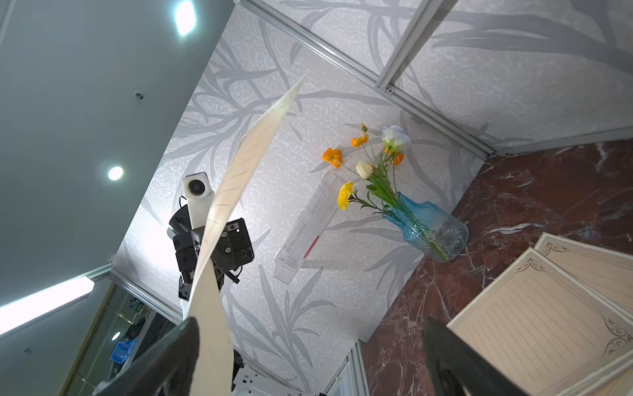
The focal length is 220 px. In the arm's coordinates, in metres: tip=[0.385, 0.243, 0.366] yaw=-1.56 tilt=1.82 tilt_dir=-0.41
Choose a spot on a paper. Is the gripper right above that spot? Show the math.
Paper: at (548, 332)
Spot straight below the gripper: below the image
Error right in the image ~ 0.083 m
Error up in the image ~ 0.231 m
Image right, in the arm's axes = (cos(yaw), sin(yaw)) = (cos(-1.56), sin(-1.56)) = (0.011, -1.000)
Image up, in the arm's axes = (-sin(yaw), cos(yaw)) = (1.000, 0.011)
Move = error right * image right + error up * image up = 0.083 * (0.011, -1.000) + 0.231 * (1.000, 0.011) = (0.232, -0.080) m
Goal = tip + move = (0.385, 0.243) + (0.232, -0.080) = (0.617, 0.163) m
Length of the move = sqrt(0.232**2 + (-0.080)**2) = 0.245 m
Lined up (within 0.02 m)? 0.245 >= 0.02, so no
